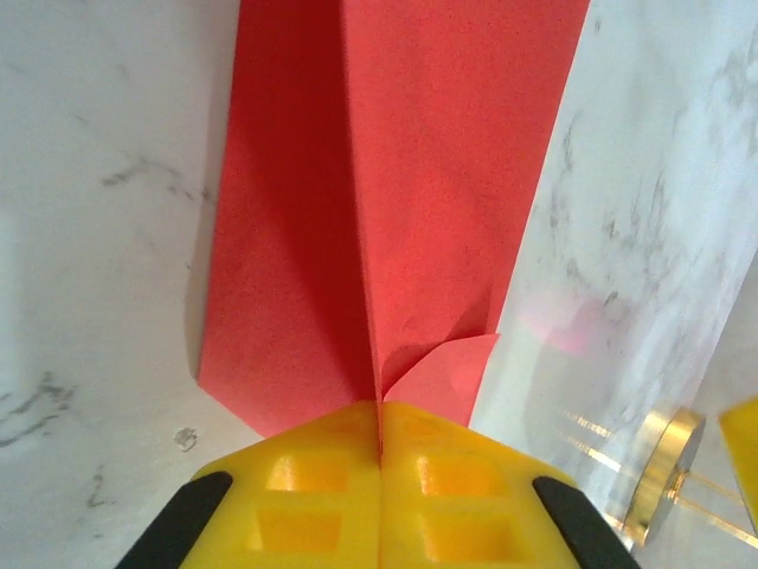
Question for the scene: gripper goes 20 mm ahead in its facing direction — is the paper at column 403, row 178 still beyond it? Write 1 for yes and 0 for no. 1
Gripper-to-paper at column 403, row 178 alignment offset, please. Use millimetres. Roughly is fine. Number only. Use signs: + is right and down. 4, -42
